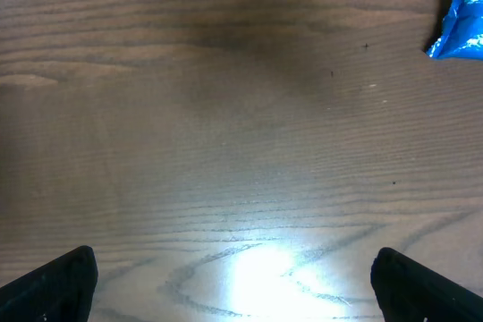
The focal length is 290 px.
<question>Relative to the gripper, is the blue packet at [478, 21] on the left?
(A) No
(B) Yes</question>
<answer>A</answer>
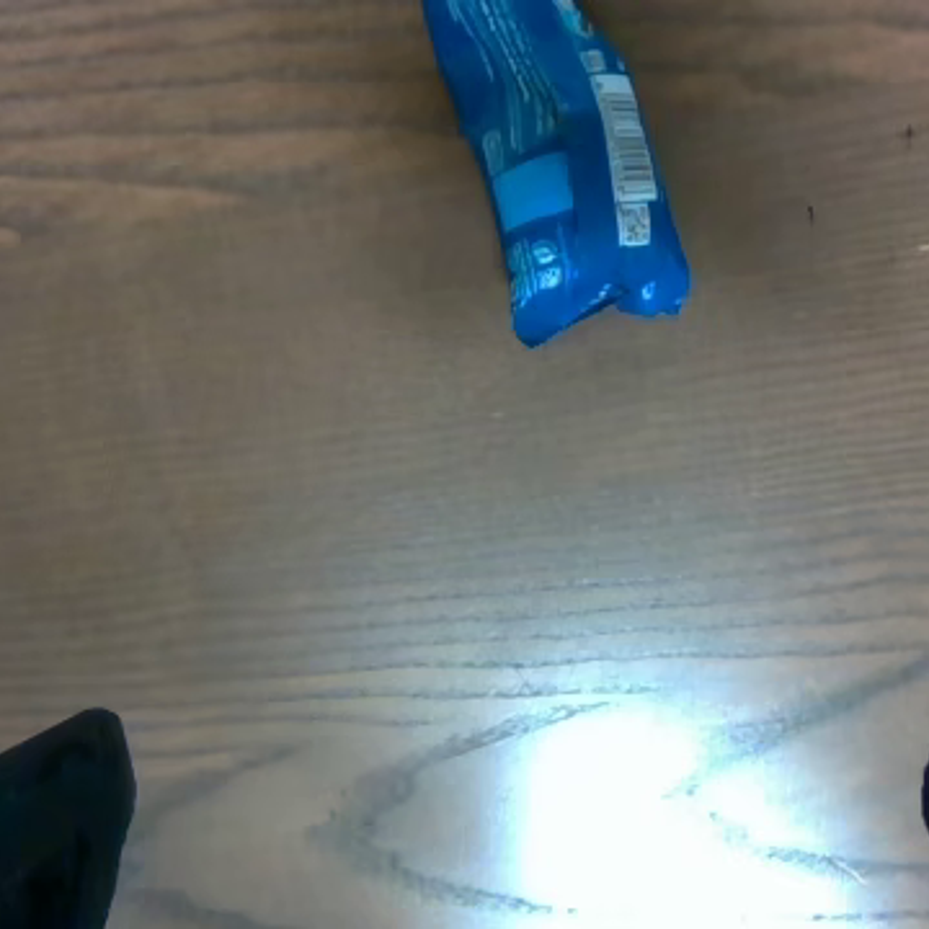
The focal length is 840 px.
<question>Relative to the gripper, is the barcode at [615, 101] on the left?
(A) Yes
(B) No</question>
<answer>B</answer>
